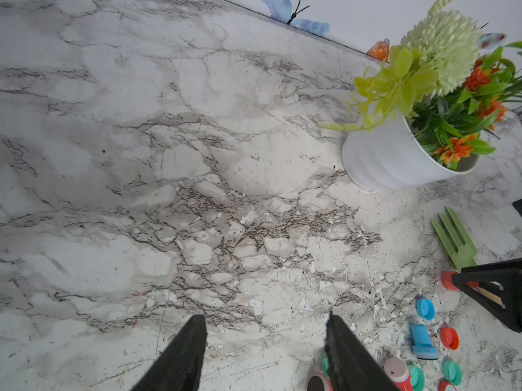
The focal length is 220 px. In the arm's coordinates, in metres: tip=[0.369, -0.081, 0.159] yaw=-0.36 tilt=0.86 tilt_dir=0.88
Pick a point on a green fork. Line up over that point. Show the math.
Green fork: pixel (454, 238)
Spot straight below the gripper: (213, 298)
Offset right in the image: about 0.395 m
Offset up in the image: about 0.076 m
Image right, in the arm's axes = (cos(yaw), sin(yaw)) = (cos(-0.36), sin(-0.36)) = (0.936, -0.352)
Image up, in the arm's axes = (-sin(yaw), cos(yaw)) = (0.352, 0.936)
Move = offset right * image right + offset up * image up = 0.395 * (0.936, -0.352) + 0.076 * (0.352, 0.936) = (0.396, -0.068) m
Goal = tip + move = (0.369, -0.081) + (0.396, -0.068) = (0.765, -0.149) m
Length of the move = sqrt(0.396^2 + (-0.068)^2) = 0.402 m
Lined up before the move (within 0.02 m)? 0.402 >= 0.02, so no
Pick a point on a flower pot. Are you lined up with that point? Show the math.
Flower pot: pixel (385, 159)
Spot straight below the gripper: (213, 298)
Offset right in the image: about 0.174 m
Offset up in the image: about 0.138 m
Image right, in the arm's axes = (cos(yaw), sin(yaw)) = (cos(-0.36), sin(-0.36)) = (0.936, -0.352)
Image up, in the arm's axes = (-sin(yaw), cos(yaw)) = (0.352, 0.936)
Move = offset right * image right + offset up * image up = 0.174 * (0.936, -0.352) + 0.138 * (0.352, 0.936) = (0.211, 0.068) m
Goal = tip + move = (0.369, -0.081) + (0.211, 0.068) = (0.580, -0.013) m
Length of the move = sqrt(0.211^2 + 0.068^2) = 0.222 m
Lined up (within 0.02 m)? 0.222 >= 0.02, so no
